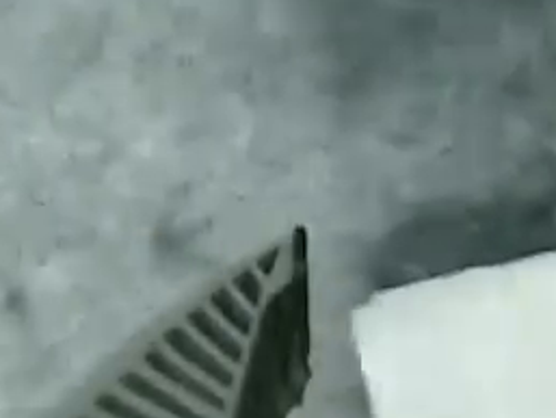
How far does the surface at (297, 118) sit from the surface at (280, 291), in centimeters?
3.8 centimeters or so.
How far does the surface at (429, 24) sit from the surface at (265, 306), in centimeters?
5.2 centimeters or so.
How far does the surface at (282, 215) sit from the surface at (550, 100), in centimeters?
4.5 centimeters or so.
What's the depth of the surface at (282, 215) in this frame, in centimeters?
15.4 centimeters, roughly.
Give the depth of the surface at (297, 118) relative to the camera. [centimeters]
Close to 14.8 centimeters.
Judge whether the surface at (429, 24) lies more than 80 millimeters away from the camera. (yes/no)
yes
